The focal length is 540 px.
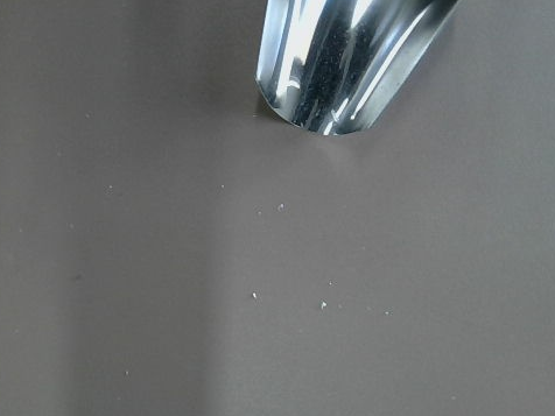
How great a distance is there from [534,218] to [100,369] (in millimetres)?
268

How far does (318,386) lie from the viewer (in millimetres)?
321

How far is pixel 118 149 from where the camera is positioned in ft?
1.022

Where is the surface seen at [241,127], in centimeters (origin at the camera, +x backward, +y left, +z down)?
(-31.0, 2.1, -4.6)

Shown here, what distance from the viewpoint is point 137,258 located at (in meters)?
0.316

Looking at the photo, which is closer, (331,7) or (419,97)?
(331,7)

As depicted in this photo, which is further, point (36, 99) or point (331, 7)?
point (36, 99)

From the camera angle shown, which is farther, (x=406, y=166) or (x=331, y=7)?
(x=406, y=166)

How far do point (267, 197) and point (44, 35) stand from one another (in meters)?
0.161

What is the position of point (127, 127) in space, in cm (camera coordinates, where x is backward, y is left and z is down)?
(-31.0, 8.8, -4.7)

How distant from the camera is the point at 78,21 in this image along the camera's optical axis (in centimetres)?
30.6

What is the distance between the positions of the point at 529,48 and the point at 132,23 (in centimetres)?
22.3

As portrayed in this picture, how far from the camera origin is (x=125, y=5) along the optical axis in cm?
30.5

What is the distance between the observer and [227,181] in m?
0.312

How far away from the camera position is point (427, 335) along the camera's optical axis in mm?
317

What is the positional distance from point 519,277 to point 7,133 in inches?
12.15

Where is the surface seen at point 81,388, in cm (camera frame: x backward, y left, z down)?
(-32.4, 12.0, 11.0)

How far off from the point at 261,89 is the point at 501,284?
17.5cm

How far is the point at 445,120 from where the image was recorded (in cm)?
30.8

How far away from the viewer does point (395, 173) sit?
0.310 m

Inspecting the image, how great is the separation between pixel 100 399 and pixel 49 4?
0.238 metres
